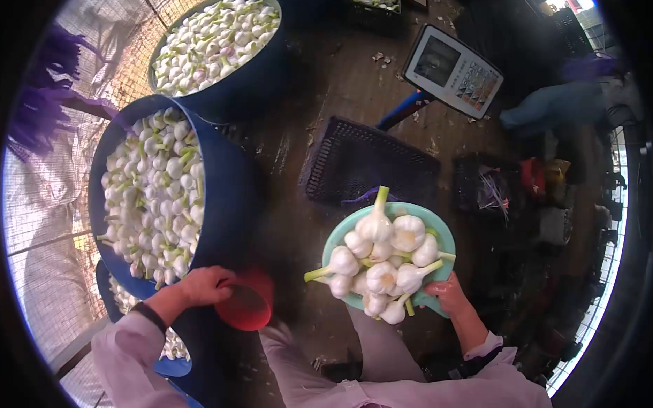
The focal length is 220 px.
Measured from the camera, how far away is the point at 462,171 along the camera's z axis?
3.142 ft

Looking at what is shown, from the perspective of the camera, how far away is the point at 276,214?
2.989 feet

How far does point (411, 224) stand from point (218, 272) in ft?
1.17

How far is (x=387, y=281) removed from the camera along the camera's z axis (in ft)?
1.01

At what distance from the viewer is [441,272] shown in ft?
1.07

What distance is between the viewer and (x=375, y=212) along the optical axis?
27.7 cm

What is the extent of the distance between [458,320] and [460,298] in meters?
0.05

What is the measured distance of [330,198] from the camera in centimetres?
83.1

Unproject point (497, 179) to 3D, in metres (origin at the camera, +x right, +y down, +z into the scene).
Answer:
(0.953, -0.130, 0.907)

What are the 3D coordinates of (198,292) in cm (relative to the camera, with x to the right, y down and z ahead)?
(-21.5, 15.1, 29.1)

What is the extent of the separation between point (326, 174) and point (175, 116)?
59.0 centimetres

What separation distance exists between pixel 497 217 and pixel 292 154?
1.14m

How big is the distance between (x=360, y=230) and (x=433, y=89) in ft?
1.21

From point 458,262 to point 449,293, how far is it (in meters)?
0.91

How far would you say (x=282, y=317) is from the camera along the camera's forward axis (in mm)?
869

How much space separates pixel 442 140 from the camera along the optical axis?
39.67 inches

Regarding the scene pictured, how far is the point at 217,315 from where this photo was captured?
72.1cm

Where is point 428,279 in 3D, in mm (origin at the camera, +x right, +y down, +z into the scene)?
(183, 138, 340)
